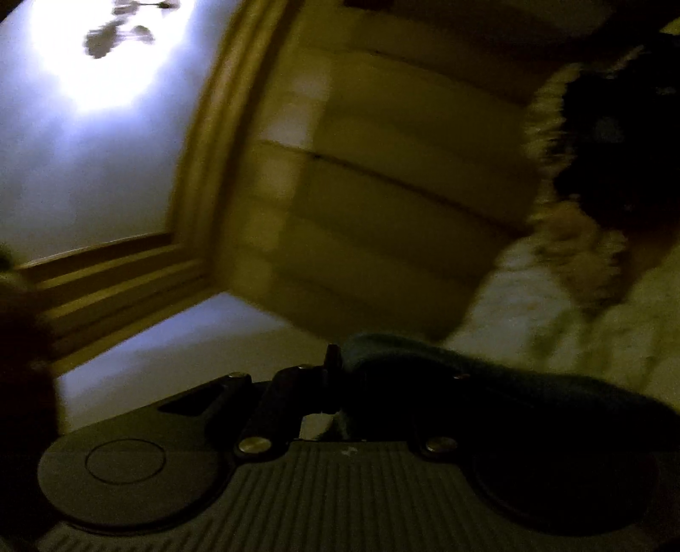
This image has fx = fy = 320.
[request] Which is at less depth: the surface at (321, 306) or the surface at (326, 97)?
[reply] The surface at (326, 97).
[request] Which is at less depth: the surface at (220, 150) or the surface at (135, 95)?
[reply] The surface at (135, 95).
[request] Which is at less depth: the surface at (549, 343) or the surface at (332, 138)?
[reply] The surface at (549, 343).
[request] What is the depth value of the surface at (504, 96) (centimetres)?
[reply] 143 cm.
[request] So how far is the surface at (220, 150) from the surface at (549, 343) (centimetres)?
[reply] 181 cm.
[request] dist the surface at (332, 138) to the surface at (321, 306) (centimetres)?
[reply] 105 cm.
